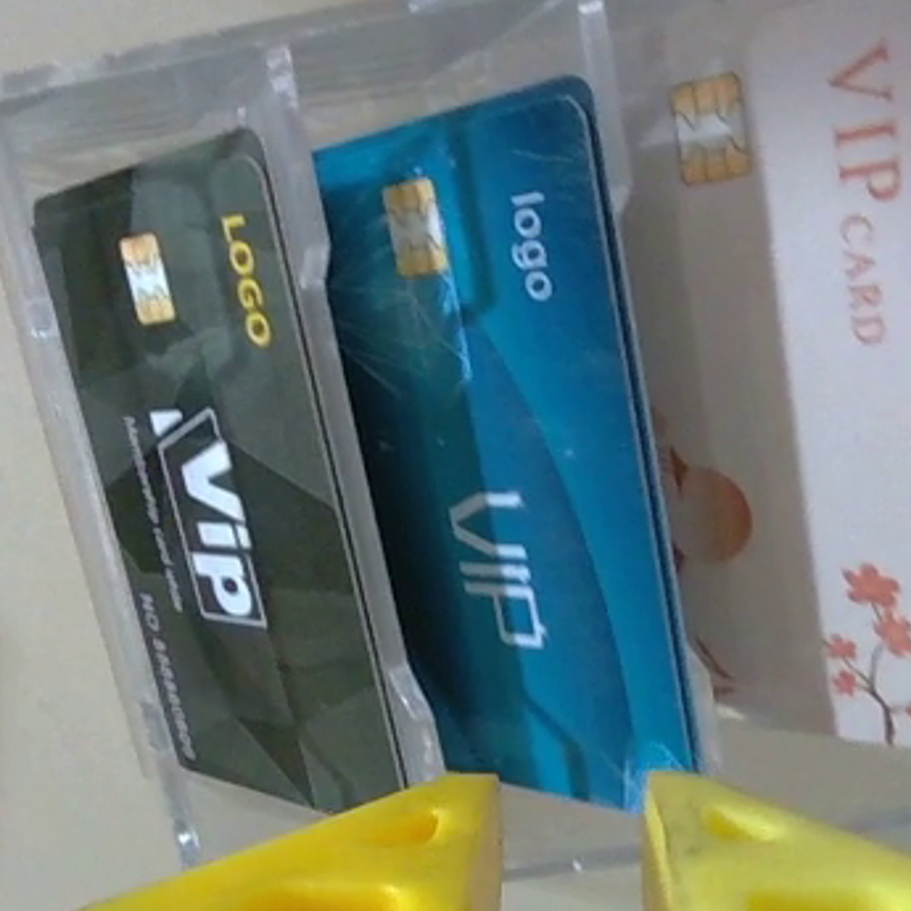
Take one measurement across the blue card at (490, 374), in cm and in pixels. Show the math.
True span ≈ 8.5 cm
Edges: (445, 109), (564, 796)
Apparent span = √((564 - 445)² + (796 - 109)²) = 697 px
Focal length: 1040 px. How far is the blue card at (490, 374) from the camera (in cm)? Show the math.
Depth = focal length · true span / apparent span = 1040 · 8.5 / 697 = 12.7 cm
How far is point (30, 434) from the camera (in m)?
0.16
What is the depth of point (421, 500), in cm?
13.1
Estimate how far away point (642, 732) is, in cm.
12.3
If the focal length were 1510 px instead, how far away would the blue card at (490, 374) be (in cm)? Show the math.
Depth = focal length · true span / apparent span = 1510 · 8.5 / 697 = 18.4 cm
